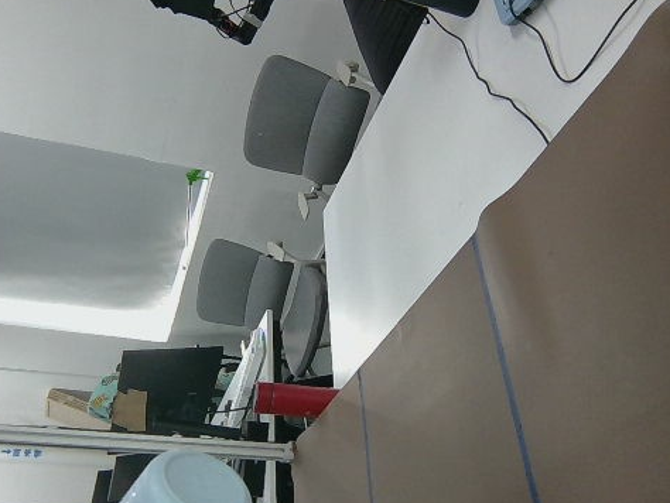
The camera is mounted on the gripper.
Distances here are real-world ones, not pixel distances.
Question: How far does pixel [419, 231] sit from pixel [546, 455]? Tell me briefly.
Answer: distance from pixel [546, 455] to pixel [419, 231] is roughly 65.0 cm

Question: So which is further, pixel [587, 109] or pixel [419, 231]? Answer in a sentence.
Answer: In terms of distance to the camera, between pixel [587, 109] and pixel [419, 231] the larger belongs to pixel [419, 231].

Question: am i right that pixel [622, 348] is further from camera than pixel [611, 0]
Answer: No

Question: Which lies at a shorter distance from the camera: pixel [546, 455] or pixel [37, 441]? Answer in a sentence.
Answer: Checking pixel [546, 455] against pixel [37, 441], the one with less depth is pixel [546, 455].

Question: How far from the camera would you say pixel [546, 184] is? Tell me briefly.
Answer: The picture puts pixel [546, 184] at a depth of 70.8 cm.

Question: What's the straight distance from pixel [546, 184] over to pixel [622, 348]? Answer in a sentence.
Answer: Pixel [622, 348] lies at a distance from pixel [546, 184] of about 21.4 cm.

